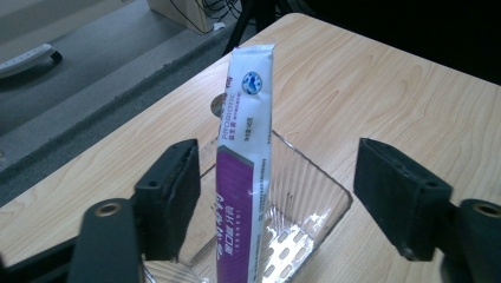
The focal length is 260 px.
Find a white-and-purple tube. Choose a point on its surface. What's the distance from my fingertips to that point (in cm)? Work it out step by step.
Where the fingertips would meet: pixel (272, 158), depth: about 11.4 cm
White-and-purple tube: pixel (244, 139), depth: about 15.6 cm
Forward = object depth - fingertip depth = 15.6 - 11.4 = 4.2 cm
Right of the fingertips: about -1.4 cm
Down from the fingertips: about -0.9 cm
Distance = sqrt(forward^2 + right^2 + down^2) = sqrt(4.2^2 + (-1.4)^2 + (-0.9)^2) = 4.5 cm
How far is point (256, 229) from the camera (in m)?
0.175
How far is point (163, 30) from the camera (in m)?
1.600
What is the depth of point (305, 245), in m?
0.234
